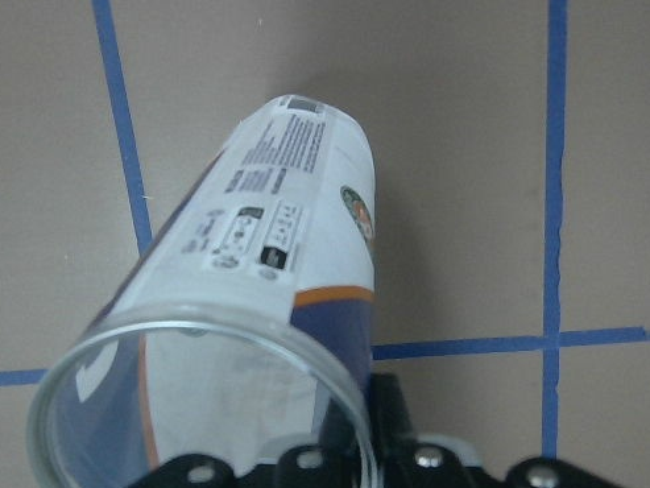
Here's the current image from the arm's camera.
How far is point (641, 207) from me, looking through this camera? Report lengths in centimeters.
About 32.6 cm.
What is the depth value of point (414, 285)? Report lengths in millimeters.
Close to 338 mm.
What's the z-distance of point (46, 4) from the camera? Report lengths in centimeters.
Depth: 31.3 cm.
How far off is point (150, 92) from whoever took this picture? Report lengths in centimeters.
I'd say 32.2 cm.
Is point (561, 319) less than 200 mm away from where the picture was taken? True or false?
false
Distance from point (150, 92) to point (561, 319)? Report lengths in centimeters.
Best guess: 25.4 cm.
